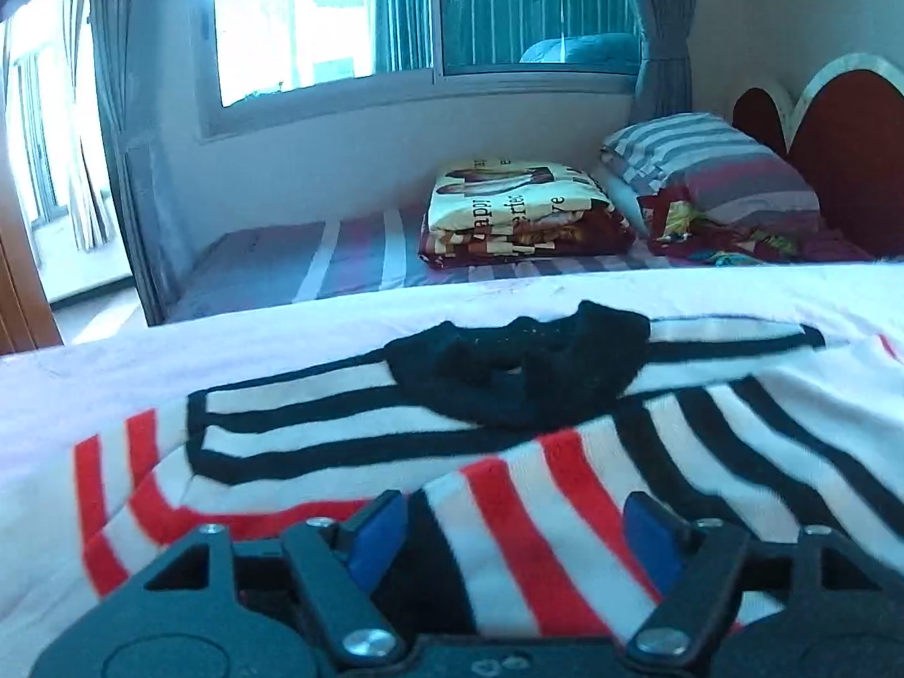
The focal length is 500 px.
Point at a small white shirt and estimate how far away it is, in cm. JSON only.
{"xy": [764, 423], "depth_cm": 22.1}
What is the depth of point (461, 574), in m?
0.161
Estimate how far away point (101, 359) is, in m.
0.302
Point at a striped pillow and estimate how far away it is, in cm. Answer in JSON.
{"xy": [704, 163], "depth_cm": 115.9}
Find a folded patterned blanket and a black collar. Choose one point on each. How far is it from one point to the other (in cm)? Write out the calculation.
Folded patterned blanket: pixel (524, 209), depth ≈ 108.7 cm
Black collar: pixel (524, 363), depth ≈ 26.8 cm
Offset in the image plane ≈ 38.6 cm
Depth offset = 108.7 − 26.8 = 81.9 cm
Straight-line distance = √(offset in the image plane² + depth offset²) = √(38.6² + 81.9²) = 90.5 cm
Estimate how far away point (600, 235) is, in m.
1.129
